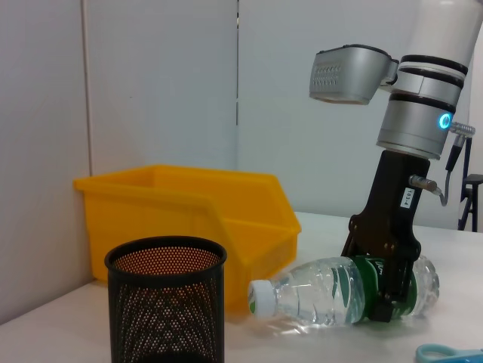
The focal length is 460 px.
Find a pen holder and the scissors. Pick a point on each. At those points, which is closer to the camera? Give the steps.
Pen holder: pixel (164, 280), depth ≈ 28.1 cm
Scissors: pixel (436, 352), depth ≈ 38.3 cm
Depths: 28.1 < 38.3
Closer to the camera: pen holder
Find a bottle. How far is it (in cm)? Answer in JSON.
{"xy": [326, 291], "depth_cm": 41.9}
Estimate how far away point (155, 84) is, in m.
0.638
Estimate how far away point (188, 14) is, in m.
0.702
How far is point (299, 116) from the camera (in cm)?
85.0
